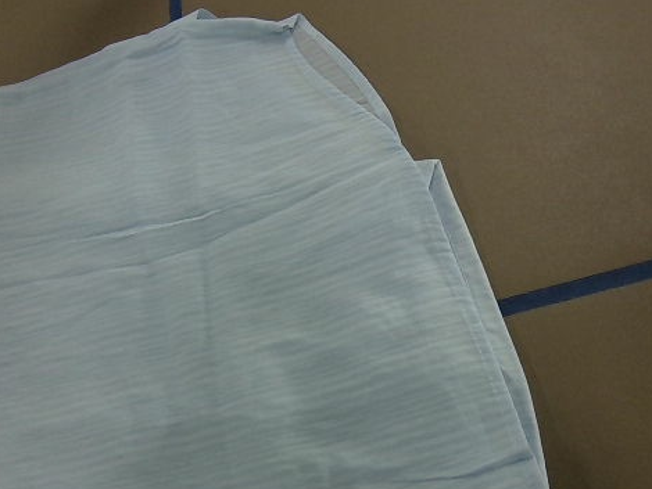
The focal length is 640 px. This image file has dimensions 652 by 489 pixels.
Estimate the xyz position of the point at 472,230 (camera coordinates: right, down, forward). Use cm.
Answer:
(8.3, -0.8, 35.9)

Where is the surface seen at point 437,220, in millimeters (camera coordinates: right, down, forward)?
(64, -13, 363)

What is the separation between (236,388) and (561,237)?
0.197 m

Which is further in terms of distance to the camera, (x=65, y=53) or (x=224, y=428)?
(x=65, y=53)

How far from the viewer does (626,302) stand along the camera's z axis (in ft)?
1.033

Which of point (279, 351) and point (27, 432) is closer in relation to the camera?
point (279, 351)

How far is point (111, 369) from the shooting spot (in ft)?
1.275

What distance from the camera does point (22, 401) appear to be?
39.8 centimetres

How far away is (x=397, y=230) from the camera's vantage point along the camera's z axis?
37.0cm

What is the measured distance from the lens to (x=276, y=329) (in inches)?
14.49

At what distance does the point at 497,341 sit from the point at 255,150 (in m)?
0.203

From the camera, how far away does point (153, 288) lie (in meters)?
0.405

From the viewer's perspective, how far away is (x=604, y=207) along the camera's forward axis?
1.115 ft

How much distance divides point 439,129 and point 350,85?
72mm

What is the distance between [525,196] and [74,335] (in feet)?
0.938

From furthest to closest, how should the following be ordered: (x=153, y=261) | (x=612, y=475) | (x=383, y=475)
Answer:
(x=153, y=261), (x=383, y=475), (x=612, y=475)

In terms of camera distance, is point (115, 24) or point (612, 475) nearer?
point (612, 475)

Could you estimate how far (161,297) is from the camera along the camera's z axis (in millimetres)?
400

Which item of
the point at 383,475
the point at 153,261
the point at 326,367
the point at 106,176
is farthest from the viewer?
the point at 106,176

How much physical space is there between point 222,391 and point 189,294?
0.068m

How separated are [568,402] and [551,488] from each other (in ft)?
0.137

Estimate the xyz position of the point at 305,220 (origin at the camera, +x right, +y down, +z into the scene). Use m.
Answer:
(-0.012, -0.014, 0.395)

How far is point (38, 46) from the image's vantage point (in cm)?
54.1
